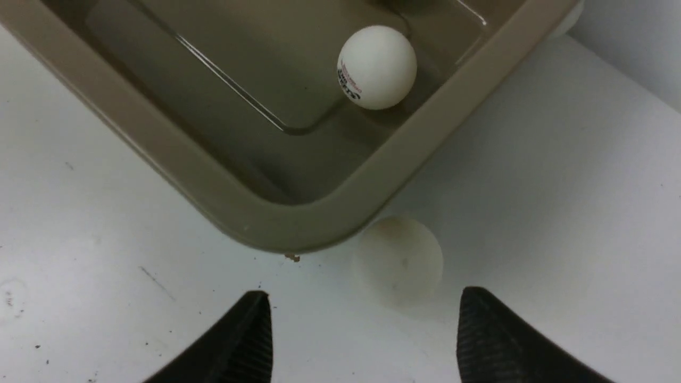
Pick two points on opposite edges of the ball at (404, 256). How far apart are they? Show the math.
Actual size ≈ 3.9 cm
Edge pixels: (369, 292), (430, 231)
Size in pixels = √((430 − 369)² + (292 − 231)²) = 86 px
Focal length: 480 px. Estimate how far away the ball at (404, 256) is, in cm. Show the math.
Distance = focal length × actual size / size in pixels = 480 × 3.9 / 86 = 21.8 cm
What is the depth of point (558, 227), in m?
0.25
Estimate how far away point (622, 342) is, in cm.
23.3
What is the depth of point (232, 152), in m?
0.25
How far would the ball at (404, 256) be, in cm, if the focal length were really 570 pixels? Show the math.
Distance = focal length × actual size / size in pixels = 570 × 3.9 / 86 = 25.8 cm
